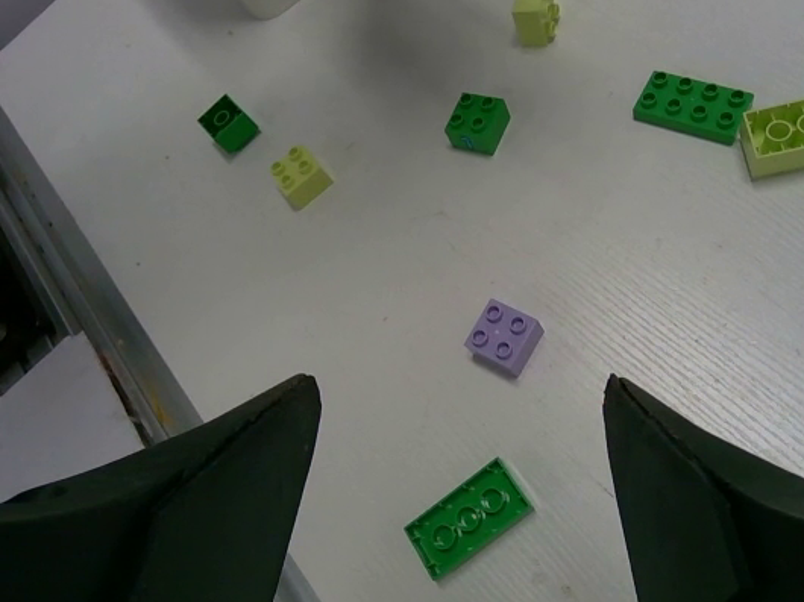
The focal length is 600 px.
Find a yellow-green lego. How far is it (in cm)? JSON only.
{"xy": [786, 137], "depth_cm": 32.0}
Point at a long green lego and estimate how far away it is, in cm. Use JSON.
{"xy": [487, 504], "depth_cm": 31.5}
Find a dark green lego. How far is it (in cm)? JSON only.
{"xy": [692, 106], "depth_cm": 35.2}
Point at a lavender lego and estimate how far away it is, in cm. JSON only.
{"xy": [504, 337], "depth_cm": 33.0}
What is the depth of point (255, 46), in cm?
50.8
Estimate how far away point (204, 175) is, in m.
0.471
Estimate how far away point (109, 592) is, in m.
0.067
